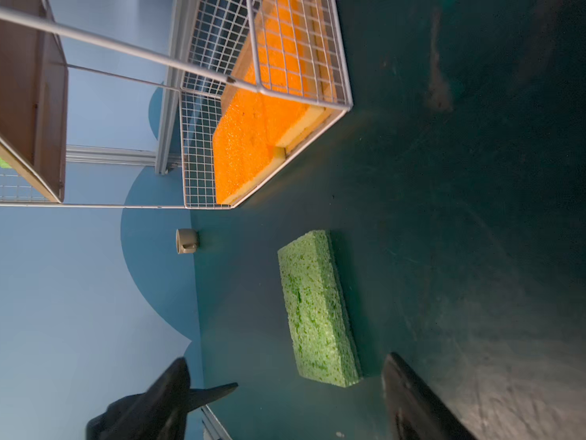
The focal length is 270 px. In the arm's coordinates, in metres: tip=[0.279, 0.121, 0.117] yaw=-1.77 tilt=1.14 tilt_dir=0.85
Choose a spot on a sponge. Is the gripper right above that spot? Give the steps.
Sponge: pixel (318, 307)
Spot straight below the gripper: (456, 313)
Offset right in the picture ≈ -0.098 m
Offset up in the picture ≈ -0.021 m (measured parallel to the ground, though from here the point appears above the landing spot)
Picture right, in the arm's axes = (cos(yaw), sin(yaw)) = (cos(-1.77), sin(-1.77)) = (-0.198, -0.980)
Picture up, in the arm's axes = (-sin(yaw), cos(yaw)) = (0.980, -0.198)
Move = offset right × picture right + offset up × picture up = -0.098 × (-0.198, -0.980) + (-0.021) × (0.980, -0.198) = (-0.001, 0.100) m
New position = tip + move = (0.279, 0.121) + (-0.001, 0.100) = (0.278, 0.221) m
Distance to move = √((-0.001)² + 0.100²) = 0.100 m
Lined up (within 0.02 m)? 0.100 ≥ 0.02, so no
